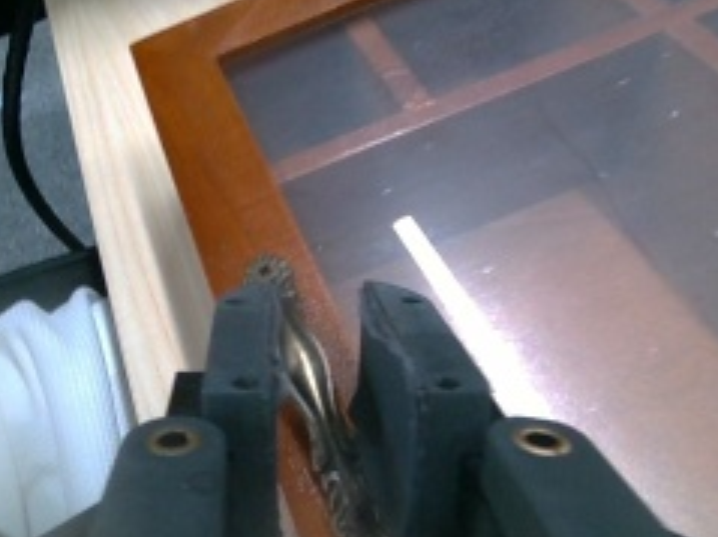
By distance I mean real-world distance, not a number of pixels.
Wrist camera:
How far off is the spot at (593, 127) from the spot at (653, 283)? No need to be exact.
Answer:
about 2 inches
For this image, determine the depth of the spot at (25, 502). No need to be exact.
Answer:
about 10 inches
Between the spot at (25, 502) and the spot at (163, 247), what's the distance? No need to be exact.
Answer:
about 5 inches
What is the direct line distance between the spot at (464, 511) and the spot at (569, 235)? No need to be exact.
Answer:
about 5 inches
